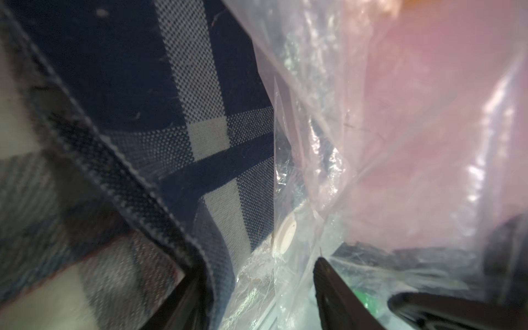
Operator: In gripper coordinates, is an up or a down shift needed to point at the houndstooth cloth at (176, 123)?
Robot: Shift up.
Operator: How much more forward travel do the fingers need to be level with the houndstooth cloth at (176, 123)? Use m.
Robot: 0.040 m more.
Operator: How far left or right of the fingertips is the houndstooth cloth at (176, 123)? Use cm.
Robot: Maybe 4.8 cm to the left.
